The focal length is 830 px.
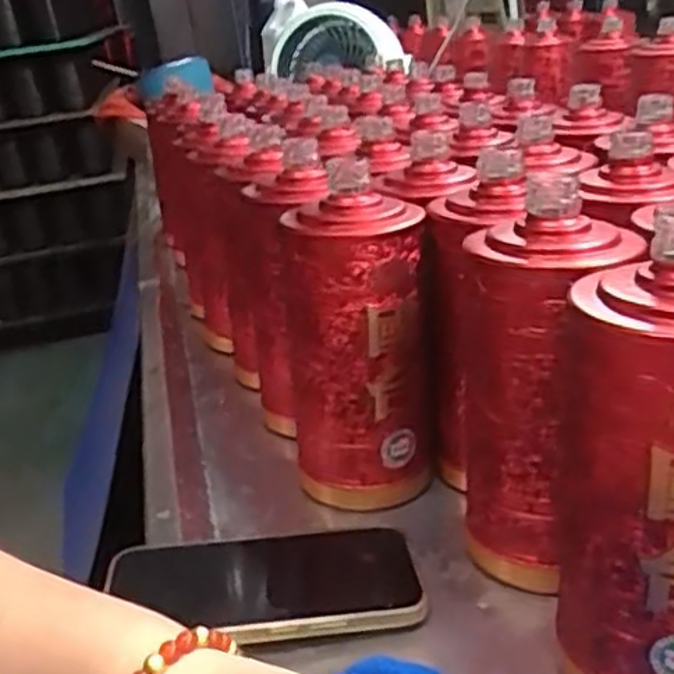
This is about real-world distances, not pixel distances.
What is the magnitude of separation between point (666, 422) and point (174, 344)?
1.818ft

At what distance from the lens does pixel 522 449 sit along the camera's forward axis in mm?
399

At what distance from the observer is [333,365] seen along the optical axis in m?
0.47

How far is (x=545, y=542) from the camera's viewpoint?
41.2 cm

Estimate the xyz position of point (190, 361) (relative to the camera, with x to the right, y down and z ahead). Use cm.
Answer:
(-13.0, 2.2, 73.4)

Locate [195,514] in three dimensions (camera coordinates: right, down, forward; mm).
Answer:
(-86, 108, 508)

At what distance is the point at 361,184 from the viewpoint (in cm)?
46.6

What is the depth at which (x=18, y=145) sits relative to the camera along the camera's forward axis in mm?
2500

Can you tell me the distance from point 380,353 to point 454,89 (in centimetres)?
58.8

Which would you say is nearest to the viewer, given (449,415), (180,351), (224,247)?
(449,415)

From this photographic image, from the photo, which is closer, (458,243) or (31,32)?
(458,243)

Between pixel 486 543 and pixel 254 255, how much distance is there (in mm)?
257

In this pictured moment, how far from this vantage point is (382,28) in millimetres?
1263

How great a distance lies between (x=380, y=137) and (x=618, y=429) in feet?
1.31

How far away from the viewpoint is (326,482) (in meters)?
0.50

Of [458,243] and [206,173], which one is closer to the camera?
[458,243]

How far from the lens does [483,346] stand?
0.41m

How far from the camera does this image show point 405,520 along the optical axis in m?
0.50

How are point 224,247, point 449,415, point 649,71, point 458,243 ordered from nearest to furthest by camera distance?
point 458,243
point 449,415
point 224,247
point 649,71

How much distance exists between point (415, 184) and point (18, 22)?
2.19m

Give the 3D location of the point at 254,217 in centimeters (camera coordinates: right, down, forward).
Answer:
(-5.5, -8.0, 55.3)

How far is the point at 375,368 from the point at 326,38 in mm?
1106

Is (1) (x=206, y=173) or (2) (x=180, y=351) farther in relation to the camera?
(2) (x=180, y=351)
